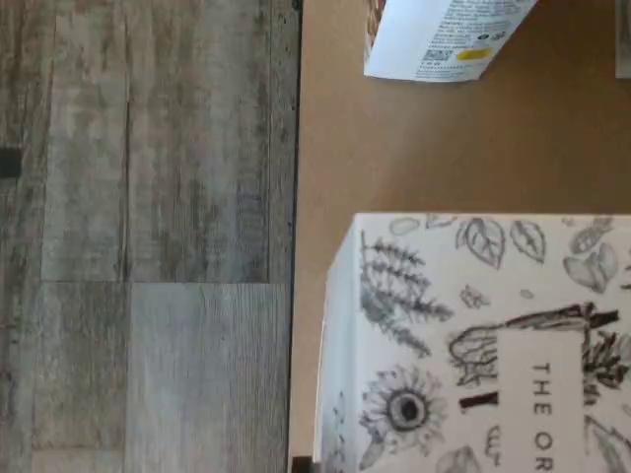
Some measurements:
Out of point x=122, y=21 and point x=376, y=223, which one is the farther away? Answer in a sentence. From the camera's viewpoint, the farther of point x=122, y=21 and point x=376, y=223 is point x=122, y=21.
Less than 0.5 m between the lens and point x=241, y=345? Yes
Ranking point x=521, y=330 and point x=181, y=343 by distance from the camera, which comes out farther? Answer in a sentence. Measured from the camera, the farther of point x=521, y=330 and point x=181, y=343 is point x=181, y=343.
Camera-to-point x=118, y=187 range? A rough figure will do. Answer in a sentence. From where the picture was taken, point x=118, y=187 is about 0.36 m away.
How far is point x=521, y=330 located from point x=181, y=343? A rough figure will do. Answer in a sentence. Point x=181, y=343 lies at a distance from point x=521, y=330 of about 0.28 m.
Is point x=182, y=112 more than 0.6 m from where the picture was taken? No
